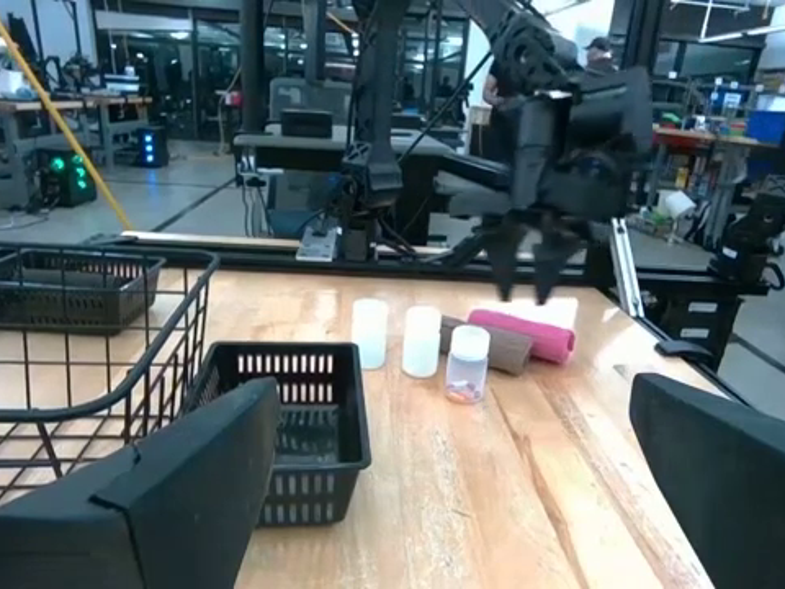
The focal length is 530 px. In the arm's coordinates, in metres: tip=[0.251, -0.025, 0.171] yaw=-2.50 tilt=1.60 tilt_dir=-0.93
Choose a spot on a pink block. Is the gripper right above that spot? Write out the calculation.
Pink block: pixel (532, 329)
Spot straight below the gripper: below the image
Offset right in the image ≈ 0.123 m
Offset up in the image ≈ 0.402 m
Image right, in the arm's axes = (cos(yaw), sin(yaw)) = (cos(-2.50), sin(-2.50)) = (-0.801, -0.598)
Image up, in the arm's axes = (-sin(yaw), cos(yaw)) = (0.598, -0.801)
Move = offset right × image right + offset up × image up = 0.123 × (-0.801, -0.598) + 0.402 × (0.598, -0.801) = (0.142, -0.396) m
Target = tip + move = (0.251, -0.025) + (0.142, -0.396) = (0.393, -0.421) m
Length of the move = √(0.142² + (-0.396)²) = 0.421 m
Lined up (within 0.02 m)? 0.421 ≥ 0.02, so no
